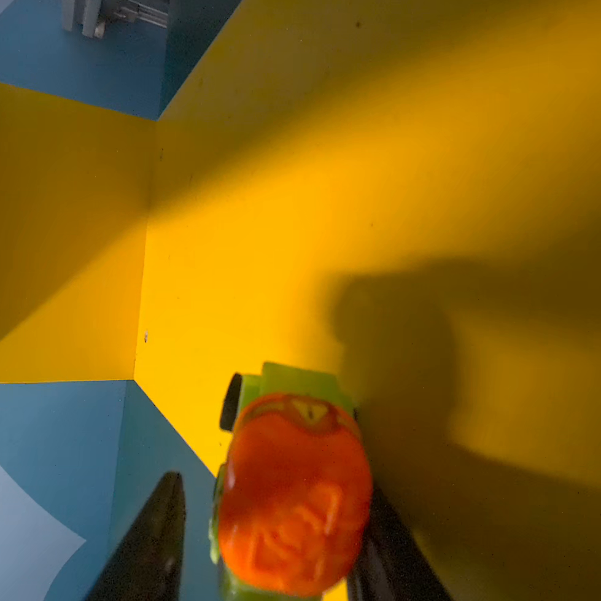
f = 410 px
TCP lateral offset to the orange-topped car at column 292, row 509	0.7 cm right
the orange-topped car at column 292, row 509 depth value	6.8 cm
